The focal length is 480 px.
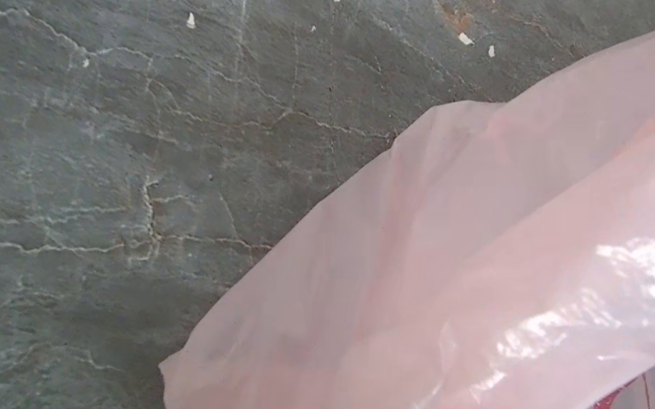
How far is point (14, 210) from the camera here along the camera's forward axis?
4.91 inches

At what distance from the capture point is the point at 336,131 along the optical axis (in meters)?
0.165

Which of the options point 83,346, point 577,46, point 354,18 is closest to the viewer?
point 83,346

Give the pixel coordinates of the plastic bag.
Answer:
[564, 213]

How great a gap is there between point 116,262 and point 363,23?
112mm

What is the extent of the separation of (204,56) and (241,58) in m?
0.011

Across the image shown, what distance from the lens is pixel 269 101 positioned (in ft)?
0.515

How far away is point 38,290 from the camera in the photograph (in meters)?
0.124

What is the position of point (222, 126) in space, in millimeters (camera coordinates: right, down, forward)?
(-31, -22, 149)

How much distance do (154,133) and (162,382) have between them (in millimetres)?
64

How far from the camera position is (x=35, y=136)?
5.10 inches

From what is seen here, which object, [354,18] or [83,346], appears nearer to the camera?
[83,346]

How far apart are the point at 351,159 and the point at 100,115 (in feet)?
0.250

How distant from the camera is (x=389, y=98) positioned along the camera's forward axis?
0.577ft

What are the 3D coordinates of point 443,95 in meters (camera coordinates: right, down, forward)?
(0.046, -0.040, 0.186)

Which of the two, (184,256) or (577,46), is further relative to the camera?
(577,46)

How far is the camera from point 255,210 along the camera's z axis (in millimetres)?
149

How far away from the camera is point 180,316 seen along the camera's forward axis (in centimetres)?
13.6
